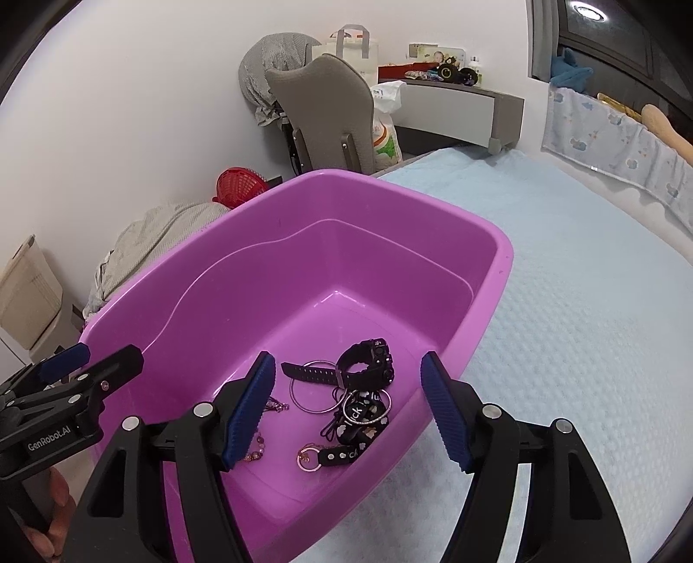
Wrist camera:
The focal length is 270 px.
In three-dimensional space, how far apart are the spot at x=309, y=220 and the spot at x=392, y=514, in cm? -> 35.9
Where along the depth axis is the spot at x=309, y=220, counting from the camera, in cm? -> 32.9
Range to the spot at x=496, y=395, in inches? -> 11.1
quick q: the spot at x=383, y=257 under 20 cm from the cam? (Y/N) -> N
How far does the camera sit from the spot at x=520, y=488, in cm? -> 19.6
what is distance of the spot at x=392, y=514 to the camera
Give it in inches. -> 8.1
